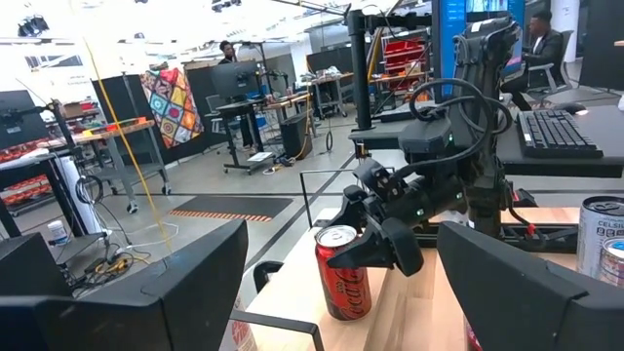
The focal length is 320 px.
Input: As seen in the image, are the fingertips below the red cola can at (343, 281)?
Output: No.
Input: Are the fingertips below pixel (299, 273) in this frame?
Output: No.
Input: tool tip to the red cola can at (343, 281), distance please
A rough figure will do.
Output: I estimate 34 cm.
